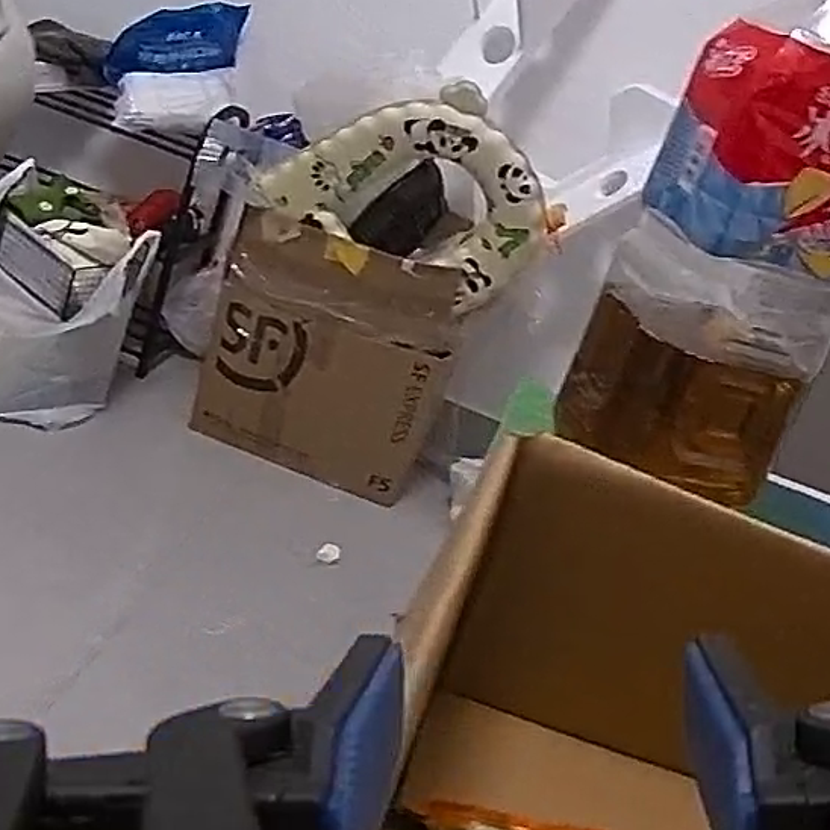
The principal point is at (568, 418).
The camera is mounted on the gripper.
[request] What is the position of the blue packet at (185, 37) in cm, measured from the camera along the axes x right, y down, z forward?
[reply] (-64.7, -63.2, 184.9)
